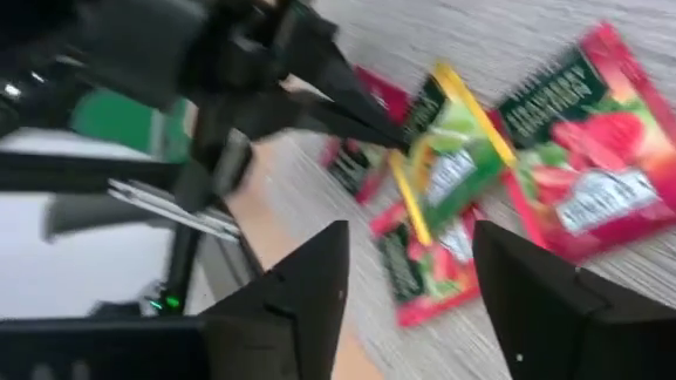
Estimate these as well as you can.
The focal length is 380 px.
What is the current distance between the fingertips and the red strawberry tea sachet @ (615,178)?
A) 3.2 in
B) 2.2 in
A)
